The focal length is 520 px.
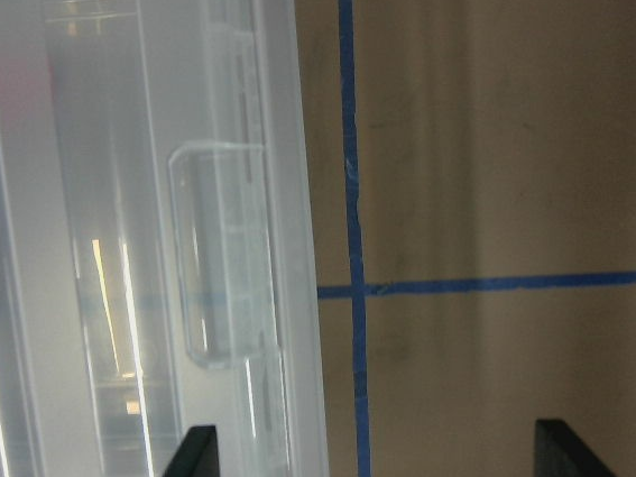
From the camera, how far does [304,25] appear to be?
0.370 metres

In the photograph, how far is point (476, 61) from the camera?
0.370 meters

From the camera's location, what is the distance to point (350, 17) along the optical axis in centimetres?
36.9

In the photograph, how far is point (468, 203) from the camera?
381 millimetres

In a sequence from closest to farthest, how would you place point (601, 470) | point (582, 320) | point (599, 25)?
point (601, 470)
point (599, 25)
point (582, 320)

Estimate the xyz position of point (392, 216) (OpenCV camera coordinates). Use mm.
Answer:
(55, -17, 384)

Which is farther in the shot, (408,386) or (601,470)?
(408,386)

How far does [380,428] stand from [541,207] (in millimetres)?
207

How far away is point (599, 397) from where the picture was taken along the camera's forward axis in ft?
1.297

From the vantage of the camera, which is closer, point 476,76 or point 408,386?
point 476,76

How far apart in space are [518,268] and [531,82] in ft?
0.444

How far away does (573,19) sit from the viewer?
36.5 cm

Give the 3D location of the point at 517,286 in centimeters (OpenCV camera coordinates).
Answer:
(15.0, 3.6, 38.8)

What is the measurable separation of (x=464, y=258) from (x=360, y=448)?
0.553 feet

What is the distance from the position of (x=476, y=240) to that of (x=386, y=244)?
0.219 feet

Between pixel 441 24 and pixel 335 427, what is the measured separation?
30.9cm

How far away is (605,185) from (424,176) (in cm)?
13.3

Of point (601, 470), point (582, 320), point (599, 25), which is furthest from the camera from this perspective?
point (582, 320)

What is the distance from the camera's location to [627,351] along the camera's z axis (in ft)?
1.282

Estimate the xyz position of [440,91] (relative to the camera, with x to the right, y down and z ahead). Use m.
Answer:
(0.088, -0.105, 0.373)

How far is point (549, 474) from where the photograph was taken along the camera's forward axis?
5.21 inches

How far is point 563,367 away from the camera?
39.4 cm
